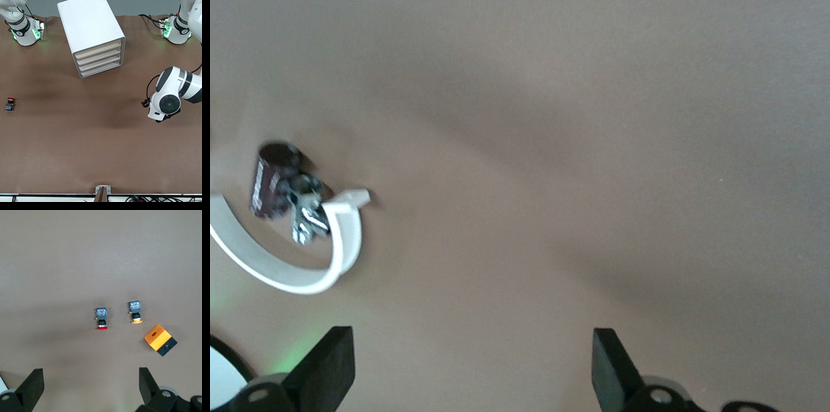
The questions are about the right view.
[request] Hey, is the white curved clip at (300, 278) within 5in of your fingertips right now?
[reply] No.
